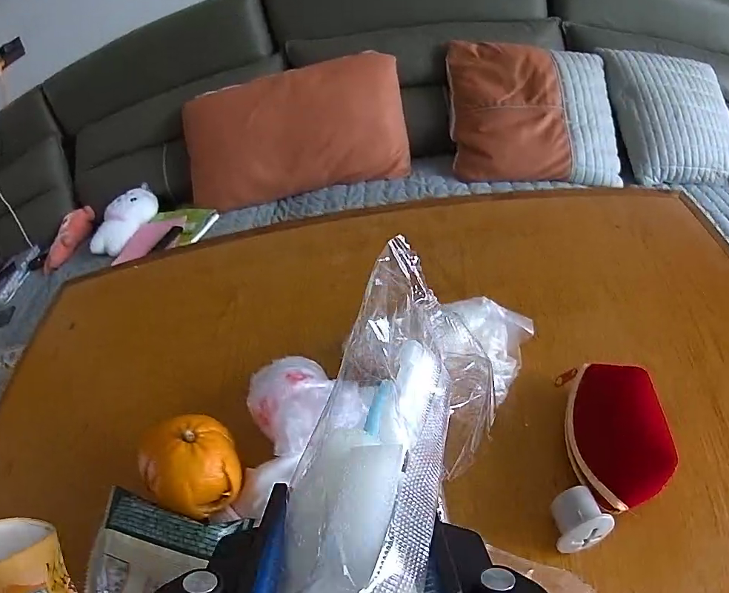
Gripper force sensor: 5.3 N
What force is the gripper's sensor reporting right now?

The gripper's force sensor reads 5.3 N.

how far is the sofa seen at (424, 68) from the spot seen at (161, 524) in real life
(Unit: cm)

113.6 centimeters

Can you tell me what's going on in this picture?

A gripper is holding a clear plastic package over a wooden table with assorted items on it, in front of a long cushioned sofa.

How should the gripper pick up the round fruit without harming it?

Gently, around its sides

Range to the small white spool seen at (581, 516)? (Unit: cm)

18.2 centimeters

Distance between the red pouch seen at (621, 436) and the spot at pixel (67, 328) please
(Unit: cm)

51.3 centimeters

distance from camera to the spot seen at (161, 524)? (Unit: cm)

20.5 centimeters

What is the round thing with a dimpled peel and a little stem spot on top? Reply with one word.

Orange

